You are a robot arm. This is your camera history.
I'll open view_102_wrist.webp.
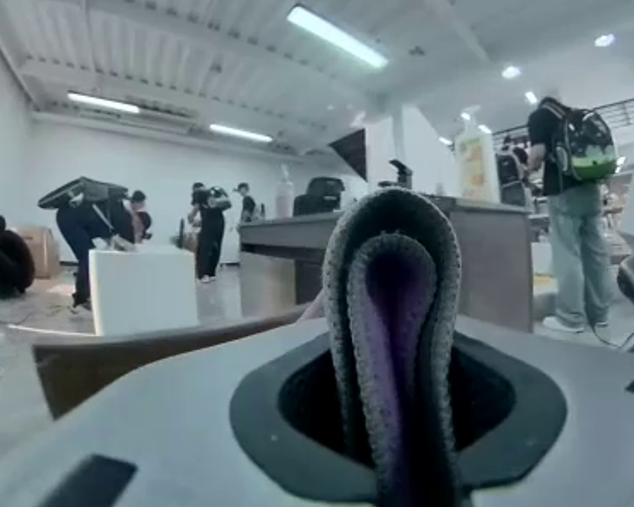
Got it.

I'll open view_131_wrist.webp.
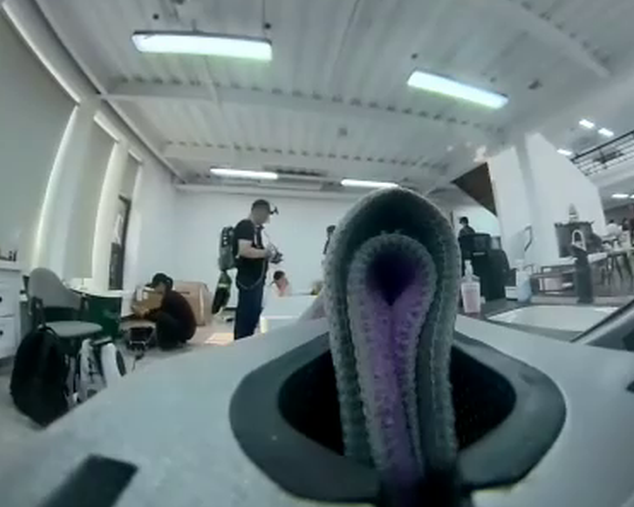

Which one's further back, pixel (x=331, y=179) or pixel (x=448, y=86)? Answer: Pixel (x=331, y=179) is further away.
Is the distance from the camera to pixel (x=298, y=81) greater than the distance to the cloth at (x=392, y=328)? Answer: yes
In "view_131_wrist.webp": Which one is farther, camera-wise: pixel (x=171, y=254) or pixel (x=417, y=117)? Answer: I think pixel (x=171, y=254).
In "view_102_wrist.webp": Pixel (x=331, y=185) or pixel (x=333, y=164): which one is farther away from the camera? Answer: The farther one is pixel (x=333, y=164).
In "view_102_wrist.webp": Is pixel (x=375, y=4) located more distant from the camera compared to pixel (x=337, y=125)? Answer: no
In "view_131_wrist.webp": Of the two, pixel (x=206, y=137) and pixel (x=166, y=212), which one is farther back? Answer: That would be pixel (x=166, y=212).
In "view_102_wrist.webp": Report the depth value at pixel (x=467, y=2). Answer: Looks like 1.42 meters.
